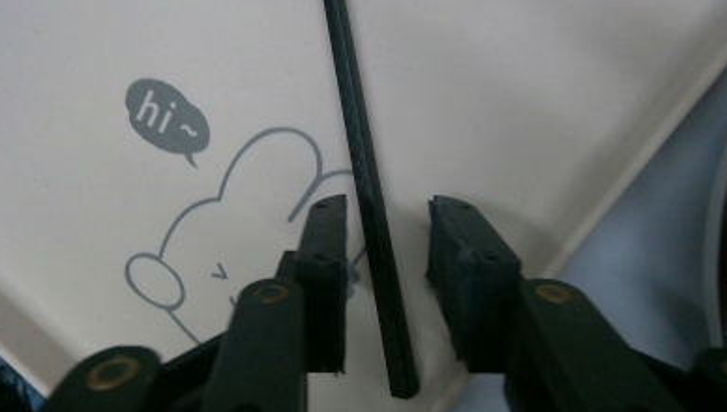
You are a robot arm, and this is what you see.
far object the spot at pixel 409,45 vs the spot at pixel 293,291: the spot at pixel 409,45
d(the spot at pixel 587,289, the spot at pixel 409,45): 8.0 centimeters
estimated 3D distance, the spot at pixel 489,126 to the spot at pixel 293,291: 6.8 centimeters
